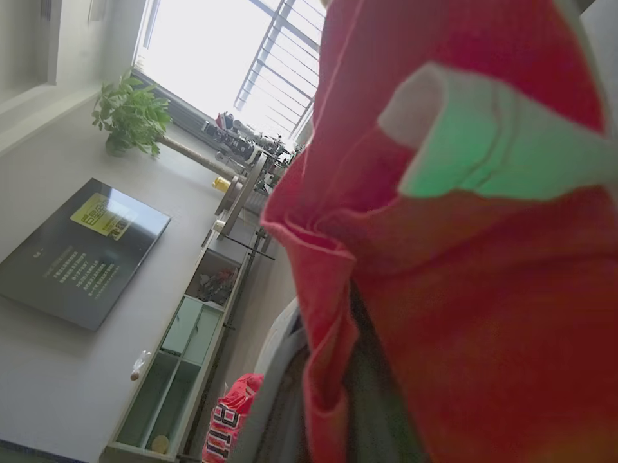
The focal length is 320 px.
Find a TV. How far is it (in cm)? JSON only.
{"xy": [66, 272], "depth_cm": 206.5}
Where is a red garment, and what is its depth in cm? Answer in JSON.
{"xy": [232, 409], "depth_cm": 42.3}
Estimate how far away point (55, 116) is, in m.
2.479
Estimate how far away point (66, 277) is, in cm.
205.0
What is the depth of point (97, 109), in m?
2.793
